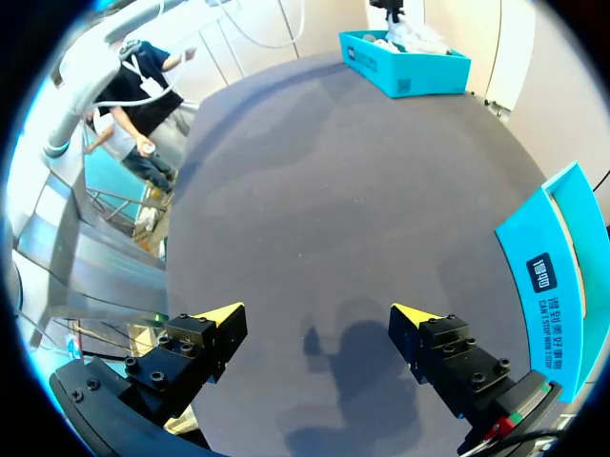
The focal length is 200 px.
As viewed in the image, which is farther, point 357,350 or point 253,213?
point 253,213

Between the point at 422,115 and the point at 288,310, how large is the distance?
51.0 cm

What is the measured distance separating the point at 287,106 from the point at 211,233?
0.40 metres

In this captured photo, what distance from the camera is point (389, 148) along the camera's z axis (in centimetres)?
35.4

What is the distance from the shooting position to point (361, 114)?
40.8 cm

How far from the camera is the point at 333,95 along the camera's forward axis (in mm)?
463

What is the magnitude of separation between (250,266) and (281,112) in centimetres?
41.6

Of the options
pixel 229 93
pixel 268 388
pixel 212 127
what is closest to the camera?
pixel 268 388

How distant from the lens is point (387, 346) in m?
0.23

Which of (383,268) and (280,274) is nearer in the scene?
(383,268)

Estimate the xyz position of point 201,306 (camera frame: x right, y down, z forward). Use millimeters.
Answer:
(-213, 131, 305)

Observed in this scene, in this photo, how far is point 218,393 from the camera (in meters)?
0.24

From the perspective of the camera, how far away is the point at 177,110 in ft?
2.54

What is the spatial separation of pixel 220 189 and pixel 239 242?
14.9cm

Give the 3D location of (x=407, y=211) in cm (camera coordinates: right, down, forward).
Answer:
(14.3, -3.6, 29.9)

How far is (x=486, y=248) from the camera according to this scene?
0.25 m

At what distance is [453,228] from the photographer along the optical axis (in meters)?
0.27

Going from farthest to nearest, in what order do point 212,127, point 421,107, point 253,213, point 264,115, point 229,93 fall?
point 229,93, point 212,127, point 264,115, point 421,107, point 253,213

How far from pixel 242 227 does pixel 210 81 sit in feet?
6.94

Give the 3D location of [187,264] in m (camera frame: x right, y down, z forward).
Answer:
(-0.268, 0.061, 0.345)

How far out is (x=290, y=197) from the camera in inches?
13.82

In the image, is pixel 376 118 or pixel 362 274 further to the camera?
pixel 376 118

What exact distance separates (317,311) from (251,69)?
84.19 inches
